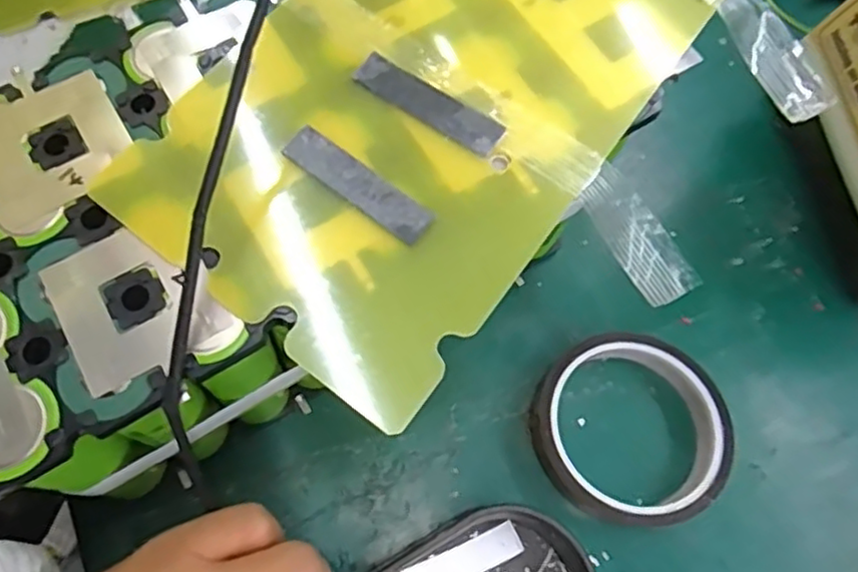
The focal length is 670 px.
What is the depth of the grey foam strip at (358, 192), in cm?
23.8
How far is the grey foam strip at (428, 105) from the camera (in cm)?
25.1
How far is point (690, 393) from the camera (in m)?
0.33
